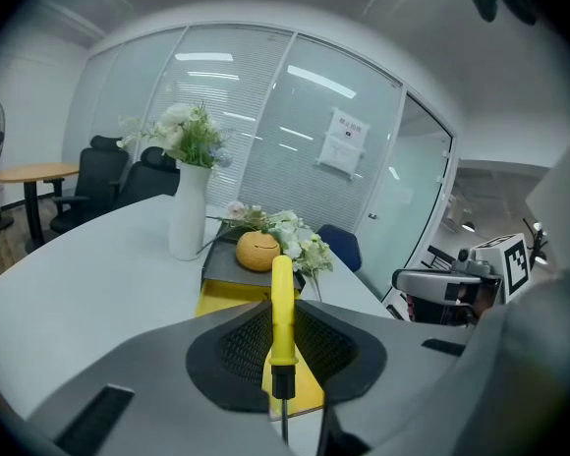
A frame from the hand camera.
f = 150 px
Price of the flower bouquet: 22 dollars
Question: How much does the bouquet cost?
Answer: The bouquet costs 22 dollars.

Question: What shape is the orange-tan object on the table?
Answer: It is round.

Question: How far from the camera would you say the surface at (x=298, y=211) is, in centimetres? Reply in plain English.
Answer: 122.8cm or so.

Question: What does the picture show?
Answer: A gripper holds a yellow and black tool over a white table with a white vase of flowers, a round orange-tan object and more flowers, in an office with glass walls.

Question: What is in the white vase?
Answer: White flowers with green leaves are in the vase.

